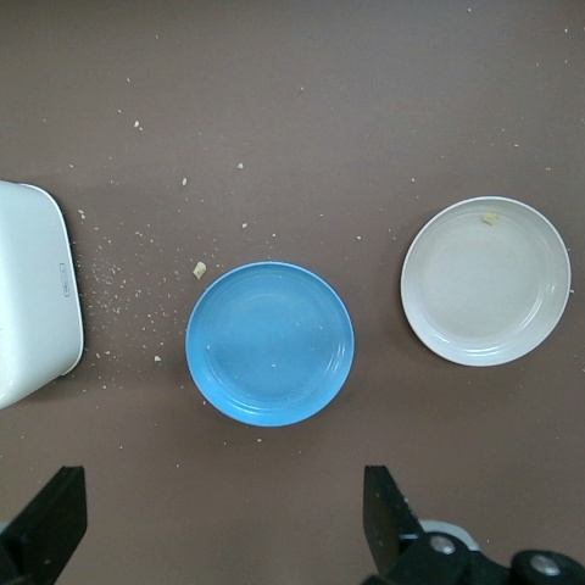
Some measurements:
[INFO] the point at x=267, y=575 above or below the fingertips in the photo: Below
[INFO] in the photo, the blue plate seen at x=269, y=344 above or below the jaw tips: Above
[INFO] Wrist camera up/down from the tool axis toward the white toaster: Up
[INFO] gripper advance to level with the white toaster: 29.2 cm
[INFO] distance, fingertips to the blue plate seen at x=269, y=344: 40.8 cm
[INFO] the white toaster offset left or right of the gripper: 20.9 cm left
